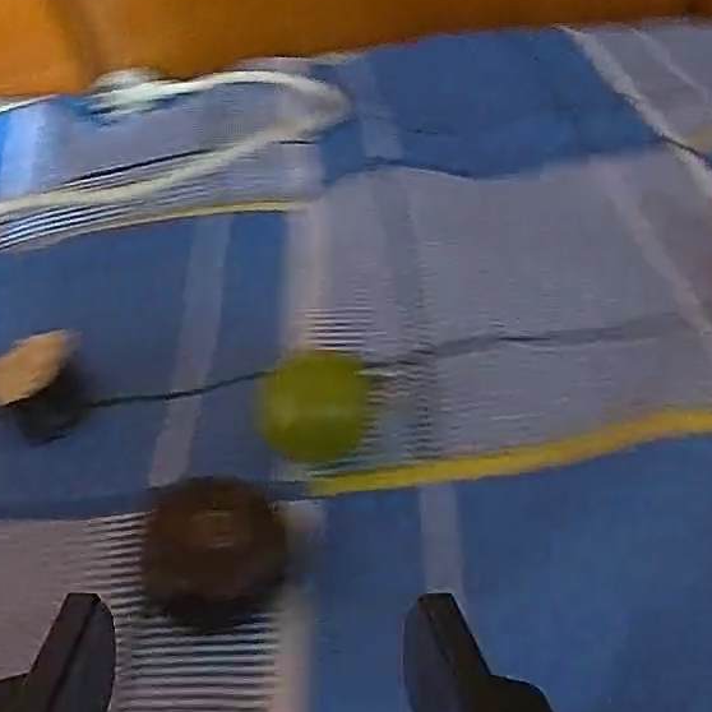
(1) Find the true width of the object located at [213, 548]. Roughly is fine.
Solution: 4 centimeters.
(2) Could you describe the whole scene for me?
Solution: A cloth with blue and greyish panels, pale stripes and yellow lines fills most of the view, with an orange area along the top. A yellow-green round object and a dark brown one sit on it, with a tan and dark object at the left and a pale cord-like loop behind them. Two dark gripper fingers reach in from the bottom, and the picture is blurred.
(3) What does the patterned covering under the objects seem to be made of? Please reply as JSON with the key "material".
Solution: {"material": "fabric"}
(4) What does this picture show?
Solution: A blurry view past two dark gripper fingers shows a yellow-green round object, a dark brown round object and a few other things on a patterned cloth.
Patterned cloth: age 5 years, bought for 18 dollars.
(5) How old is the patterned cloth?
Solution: 5 years
